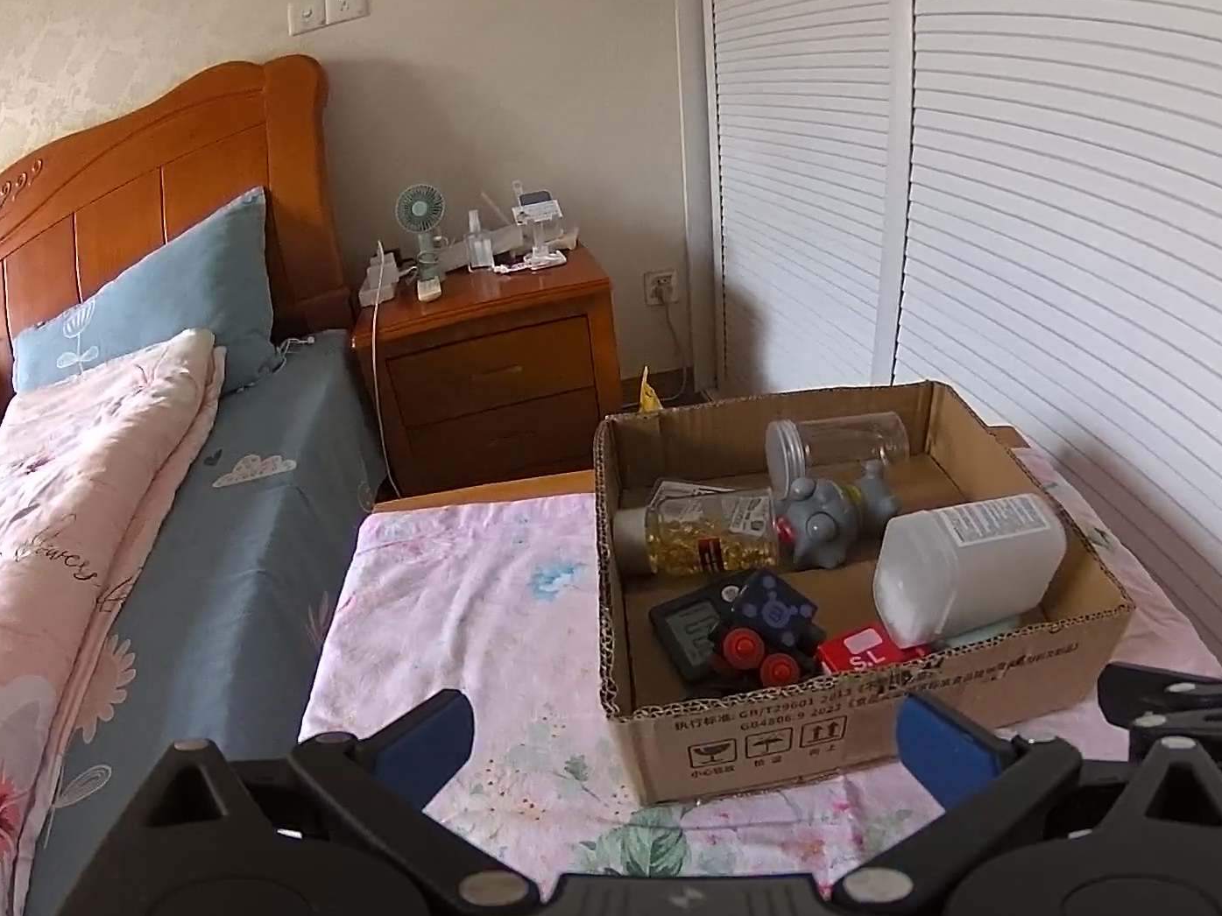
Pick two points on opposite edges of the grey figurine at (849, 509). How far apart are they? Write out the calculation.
Real span: about 7.1 cm
Edges: (782, 536), (890, 493)
Span in the image = sqrt((890 - 782)^2 + (536 - 493)^2) = 116 px
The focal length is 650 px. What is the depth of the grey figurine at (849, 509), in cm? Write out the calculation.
Depth = focal length * real span / span in the image = 650 * 7.1 / 116 = 39.8 cm
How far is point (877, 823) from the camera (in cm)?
27.6
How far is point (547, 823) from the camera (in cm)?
28.6
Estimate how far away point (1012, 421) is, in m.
0.651
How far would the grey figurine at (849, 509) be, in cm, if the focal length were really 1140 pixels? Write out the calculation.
Depth = focal length * real span / span in the image = 1140 * 7.1 / 116 = 69.8 cm
